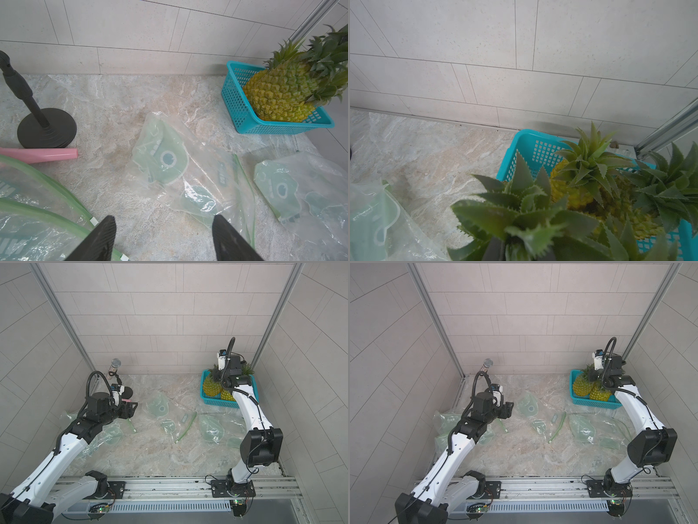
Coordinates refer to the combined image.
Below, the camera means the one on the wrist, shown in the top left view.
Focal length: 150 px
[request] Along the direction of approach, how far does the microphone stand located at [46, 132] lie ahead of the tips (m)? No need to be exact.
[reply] 0.23 m ahead.
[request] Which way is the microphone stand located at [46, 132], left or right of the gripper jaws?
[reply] Left, that's it.
